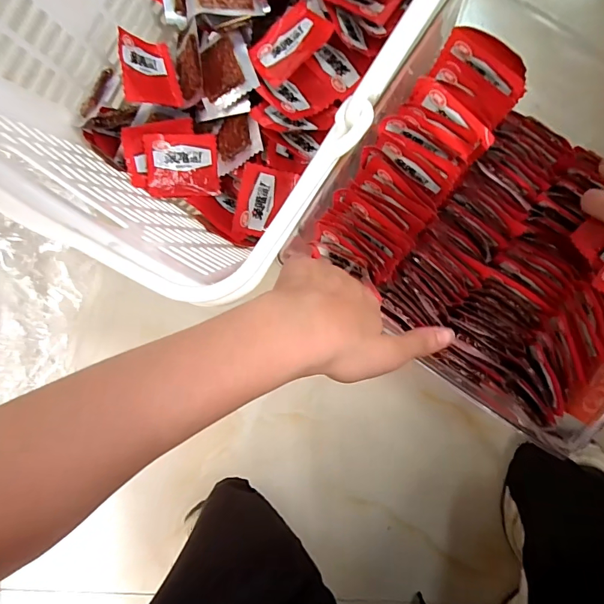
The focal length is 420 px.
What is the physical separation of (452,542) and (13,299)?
56.3 cm

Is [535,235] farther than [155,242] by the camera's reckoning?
Yes

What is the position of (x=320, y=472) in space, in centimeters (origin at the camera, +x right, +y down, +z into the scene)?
(2.1, 19.0, 46.6)

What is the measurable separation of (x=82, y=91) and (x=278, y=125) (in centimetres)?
19.4

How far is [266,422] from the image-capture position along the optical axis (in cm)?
46.9

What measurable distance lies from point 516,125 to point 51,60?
414 mm

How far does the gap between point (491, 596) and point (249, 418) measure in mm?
315

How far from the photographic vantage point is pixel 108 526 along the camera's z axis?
25.21 inches

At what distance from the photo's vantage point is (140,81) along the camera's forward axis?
1.258 ft

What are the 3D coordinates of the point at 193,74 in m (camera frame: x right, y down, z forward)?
(-0.101, -0.213, 0.392)

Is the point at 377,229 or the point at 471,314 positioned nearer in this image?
the point at 377,229

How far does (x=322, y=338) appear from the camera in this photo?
0.222 meters

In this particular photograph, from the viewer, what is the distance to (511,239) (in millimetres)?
379

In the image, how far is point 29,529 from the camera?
17.6 centimetres

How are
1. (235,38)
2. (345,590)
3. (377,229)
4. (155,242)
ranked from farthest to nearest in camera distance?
(345,590) → (235,38) → (377,229) → (155,242)

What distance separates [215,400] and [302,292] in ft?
0.248

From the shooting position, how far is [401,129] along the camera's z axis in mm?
341

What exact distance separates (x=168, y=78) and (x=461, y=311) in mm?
361

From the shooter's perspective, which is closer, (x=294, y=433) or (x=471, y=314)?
(x=471, y=314)

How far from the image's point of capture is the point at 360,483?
1.517 feet

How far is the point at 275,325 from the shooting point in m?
0.215

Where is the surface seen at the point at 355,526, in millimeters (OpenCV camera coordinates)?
(58, 246, 460)

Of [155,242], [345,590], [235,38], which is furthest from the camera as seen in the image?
[345,590]
